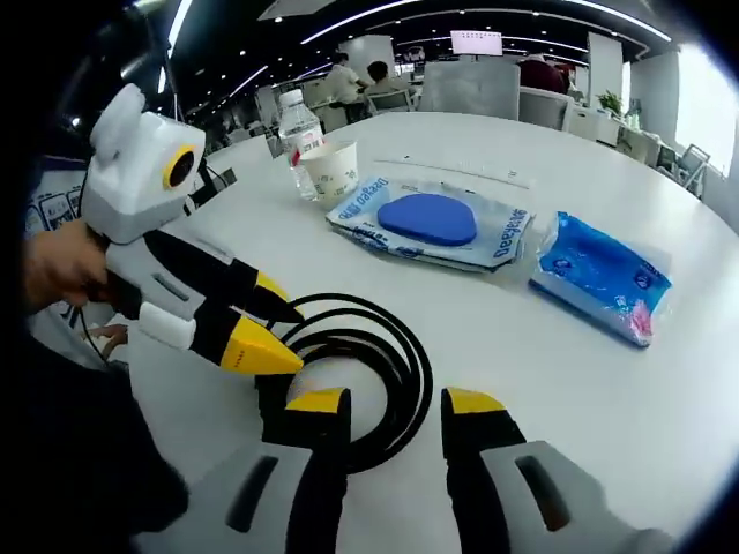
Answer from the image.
The spot at pixel <577, 352> lies at roughly 14 centimetres from the camera.
A straight line from the spot at pixel <577, 352> to the spot at pixel <358, 222> would be 26 centimetres long.
When the spot at pixel <430, 347> and the spot at pixel <455, 391> are compared by distance to the camera, the closer is the spot at pixel <455, 391>.
The spot at pixel <338, 188> appears at a camera distance of 30 centimetres.
Relative to the camera, the spot at pixel <499, 332> sits at a depth of 17 centimetres.
Seen from the camera, the spot at pixel <358, 222> lies further off than the spot at pixel <553, 419> by about 17 centimetres.
